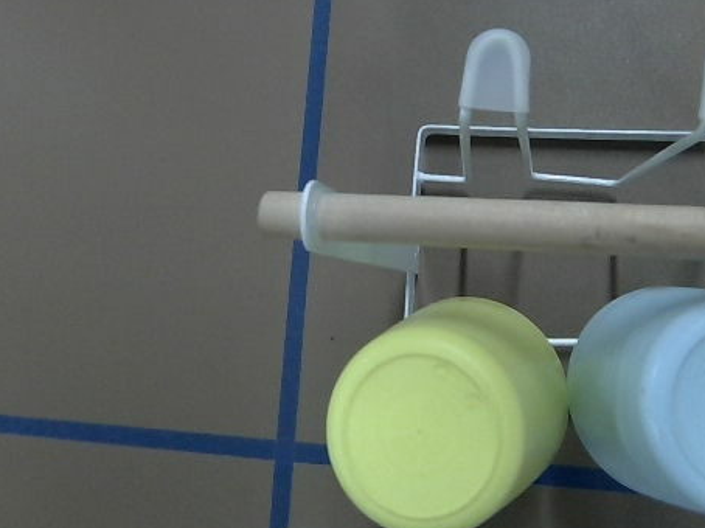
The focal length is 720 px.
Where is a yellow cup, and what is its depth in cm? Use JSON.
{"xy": [446, 437], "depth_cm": 19.5}
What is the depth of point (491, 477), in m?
0.19
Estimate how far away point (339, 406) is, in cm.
20.5
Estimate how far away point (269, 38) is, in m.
0.40
